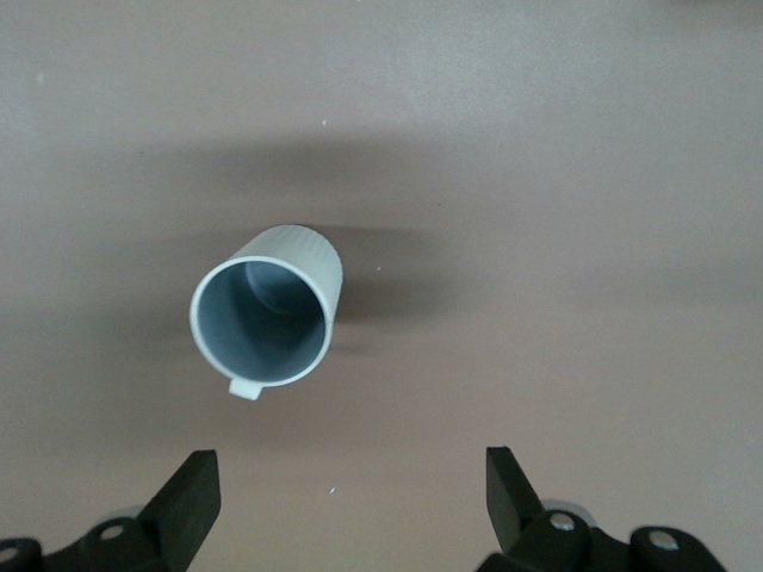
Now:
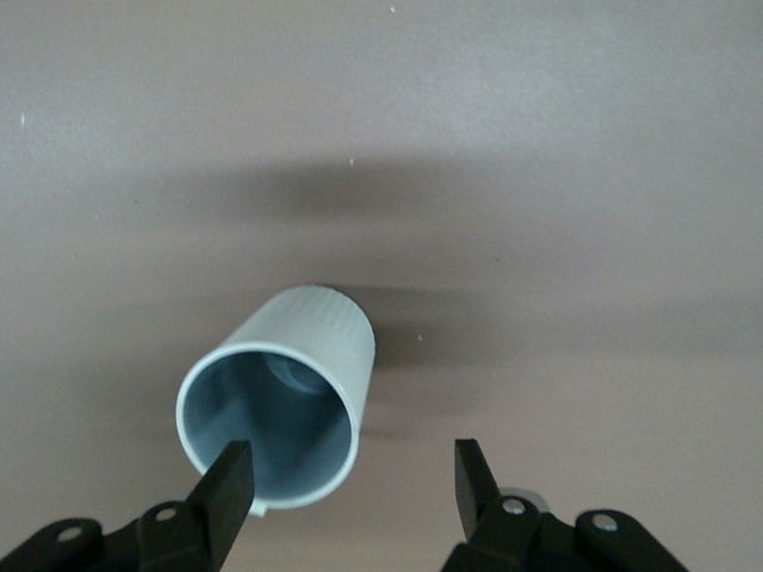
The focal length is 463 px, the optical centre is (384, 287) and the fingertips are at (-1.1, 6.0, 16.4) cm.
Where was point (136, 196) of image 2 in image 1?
[137, 154]
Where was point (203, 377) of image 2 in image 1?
[214, 281]
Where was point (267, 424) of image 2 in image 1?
[257, 335]
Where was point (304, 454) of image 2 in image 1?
[288, 354]
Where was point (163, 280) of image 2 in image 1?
[163, 221]
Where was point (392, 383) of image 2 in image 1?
[357, 305]
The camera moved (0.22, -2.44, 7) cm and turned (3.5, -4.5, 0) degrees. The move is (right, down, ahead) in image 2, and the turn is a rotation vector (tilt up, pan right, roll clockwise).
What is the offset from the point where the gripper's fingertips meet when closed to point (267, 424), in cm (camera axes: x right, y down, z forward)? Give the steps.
Same point in image 1: (257, 335)
Lens distortion: small
With the camera's turn undone = (257, 335) rotated by (-3.5, 4.5, 0) degrees = (294, 363)
Parallax in y = 363 - 424 = -61 px
Pixels from centre = 363 - 287 = 76 px
Depth = (focal length * move down - pixels from centre * move ahead) / parallax = (463 * (-2.44) - 76 * 7) / (-61) = (-1129.72 - 532) / (-61) = -1661.72 / (-61) = 27.2 cm
Right of the camera = (x - centre x) * depth / focal length = (267 - 384) * 27.2 / 463 = -6.9 cm
Down from the camera = (y - centre y) * depth / focal length = (424 - 287) * 27.2 / 463 = 8.0 cm
Offset = (right, down, depth) - fingertips = (-6.9, 8.0, 27.2) - (-1.1, 6.0, 16.4) = (-5.8, 2.0, 10.8) cm
If I closed now, would that point be between the fingertips? no
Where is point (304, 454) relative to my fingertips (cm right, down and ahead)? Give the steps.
Same point in image 1: (288, 354)
Lens distortion: small
With the camera's turn undone = (288, 354) rotated by (-3.5, 4.5, 0) degrees = (325, 382)
Parallax in y = 382 - 454 = -72 px
Pixels from centre = 382 - 287 = 95 px
Depth = (focal length * move down - pixels from centre * move ahead) / parallax = (463 * (-2.44) - 95 * 7) / (-72) = (-1129.72 - 665) / (-72) = -1794.72 / (-72) = 24.9 cm
Right of the camera = (x - centre x) * depth / focal length = (304 - 384) * 24.9 / 463 = -4.3 cm
Down from the camera = (y - centre y) * depth / focal length = (454 - 287) * 24.9 / 463 = 9.0 cm
Offset = (right, down, depth) - fingertips = (-4.3, 9.0, 24.9) - (-1.1, 6.0, 16.4) = (-3.2, 3.0, 8.5) cm
If I closed now, would that point be between the fingertips? no
